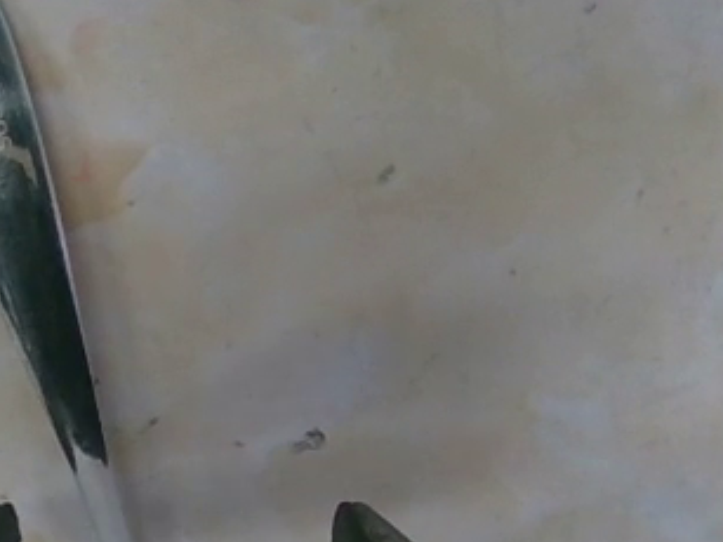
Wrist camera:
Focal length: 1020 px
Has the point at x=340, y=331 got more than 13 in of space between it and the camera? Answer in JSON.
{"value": false}
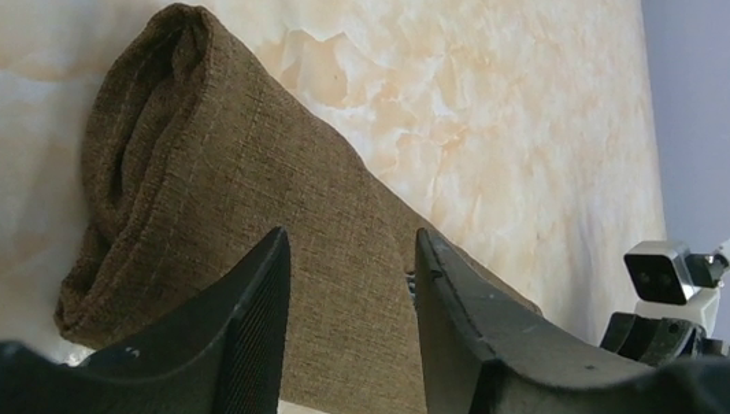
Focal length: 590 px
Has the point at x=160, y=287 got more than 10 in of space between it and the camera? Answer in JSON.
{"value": false}
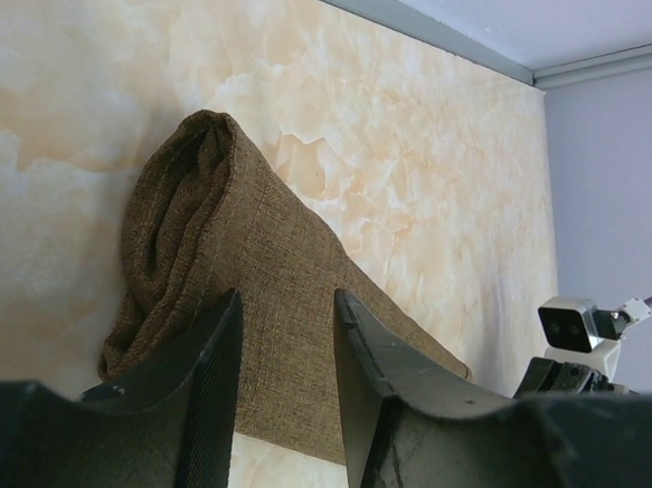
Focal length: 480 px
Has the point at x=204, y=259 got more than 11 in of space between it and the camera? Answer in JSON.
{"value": false}
